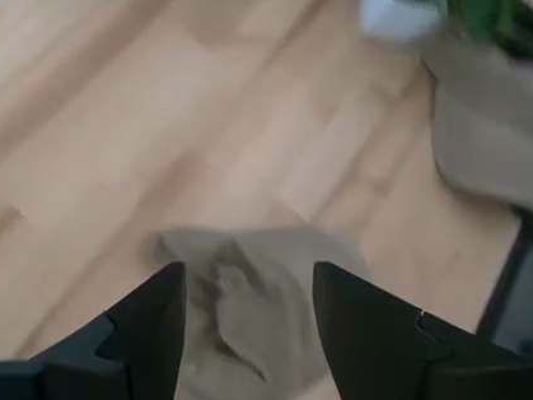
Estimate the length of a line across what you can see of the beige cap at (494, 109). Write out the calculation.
Actual span ≈ 14.7 cm
Edges: (469, 191), (509, 60)
Apparent span = sqrt((509 - 469)^2 + (191 - 60)^2) = 137 px
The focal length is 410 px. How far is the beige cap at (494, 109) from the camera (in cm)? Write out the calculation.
Distance = focal length * actual span / apparent span = 410 * 14.7 / 137 = 44.0 cm
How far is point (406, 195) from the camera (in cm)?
43.4
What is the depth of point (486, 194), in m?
0.424
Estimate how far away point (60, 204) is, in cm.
35.4
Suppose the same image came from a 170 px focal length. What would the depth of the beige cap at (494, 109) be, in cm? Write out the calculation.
Distance = focal length * actual span / apparent span = 170 * 14.7 / 137 = 18.2 cm
